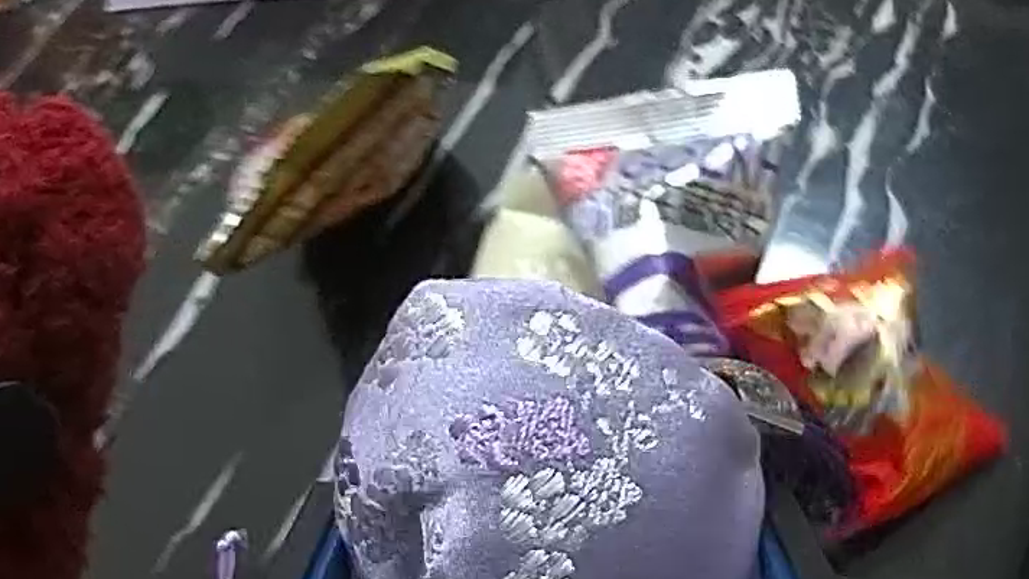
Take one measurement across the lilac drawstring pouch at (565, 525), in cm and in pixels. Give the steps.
Real size ≈ 4.9 cm
Endpoints: (343, 539), (761, 513)
Size in the image = √((761 − 343)² + (539 − 513)²) = 419 px
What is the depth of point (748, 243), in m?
0.201
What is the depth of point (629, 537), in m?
0.092
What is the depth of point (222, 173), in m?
0.321
